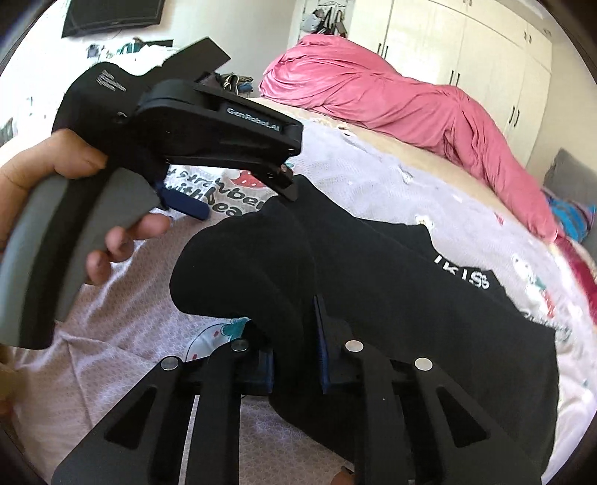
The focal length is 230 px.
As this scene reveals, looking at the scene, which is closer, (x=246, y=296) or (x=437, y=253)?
(x=246, y=296)

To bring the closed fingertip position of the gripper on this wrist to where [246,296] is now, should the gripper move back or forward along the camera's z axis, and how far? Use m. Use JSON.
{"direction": "back", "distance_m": 0.042}

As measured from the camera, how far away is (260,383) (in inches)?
2.49

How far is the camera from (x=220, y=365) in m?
0.065

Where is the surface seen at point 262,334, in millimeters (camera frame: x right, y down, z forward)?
(-14, 35, 84)

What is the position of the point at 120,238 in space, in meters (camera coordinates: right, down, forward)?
(-0.087, -0.003, 0.089)

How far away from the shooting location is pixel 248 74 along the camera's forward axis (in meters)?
2.057

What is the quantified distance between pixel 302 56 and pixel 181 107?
125.9 centimetres

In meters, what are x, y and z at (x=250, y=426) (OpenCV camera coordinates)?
(-0.027, 0.105, 0.099)

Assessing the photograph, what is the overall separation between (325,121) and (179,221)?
0.703m

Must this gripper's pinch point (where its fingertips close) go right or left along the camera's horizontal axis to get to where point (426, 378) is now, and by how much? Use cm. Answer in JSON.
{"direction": "right", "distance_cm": 4.0}

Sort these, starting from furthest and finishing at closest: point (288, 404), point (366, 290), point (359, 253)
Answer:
point (359, 253) → point (366, 290) → point (288, 404)

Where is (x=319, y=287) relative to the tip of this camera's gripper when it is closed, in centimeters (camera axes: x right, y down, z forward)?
(1.6, -0.5, 3.9)

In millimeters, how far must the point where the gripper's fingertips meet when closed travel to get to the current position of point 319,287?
42

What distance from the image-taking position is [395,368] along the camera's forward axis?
0.069m

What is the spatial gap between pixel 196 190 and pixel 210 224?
0.065 metres

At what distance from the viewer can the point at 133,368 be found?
0.102 m

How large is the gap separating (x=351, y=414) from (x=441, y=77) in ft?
8.869

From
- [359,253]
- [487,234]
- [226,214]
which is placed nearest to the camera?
[359,253]

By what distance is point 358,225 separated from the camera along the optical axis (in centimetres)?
23.2

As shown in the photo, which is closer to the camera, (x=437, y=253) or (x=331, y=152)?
(x=437, y=253)

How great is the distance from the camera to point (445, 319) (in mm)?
163

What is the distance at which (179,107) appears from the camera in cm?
6.9

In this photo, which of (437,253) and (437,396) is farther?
(437,253)

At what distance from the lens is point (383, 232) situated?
240 mm

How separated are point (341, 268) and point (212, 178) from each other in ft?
0.660

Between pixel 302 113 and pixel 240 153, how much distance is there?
872 mm
